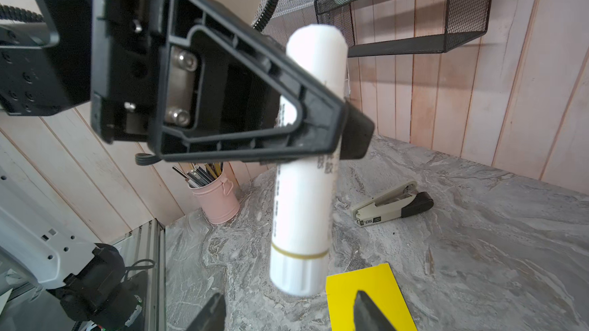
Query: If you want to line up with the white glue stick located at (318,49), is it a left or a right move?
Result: Right
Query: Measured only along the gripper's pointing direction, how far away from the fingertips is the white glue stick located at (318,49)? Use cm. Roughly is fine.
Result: Roughly 2 cm
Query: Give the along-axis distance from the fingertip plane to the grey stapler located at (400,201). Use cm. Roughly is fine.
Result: Roughly 31 cm
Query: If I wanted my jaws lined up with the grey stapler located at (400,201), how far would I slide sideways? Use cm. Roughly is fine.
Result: Right 23 cm
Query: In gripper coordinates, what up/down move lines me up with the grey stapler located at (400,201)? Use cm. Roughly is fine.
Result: Down 15 cm
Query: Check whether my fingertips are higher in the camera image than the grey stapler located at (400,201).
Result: No
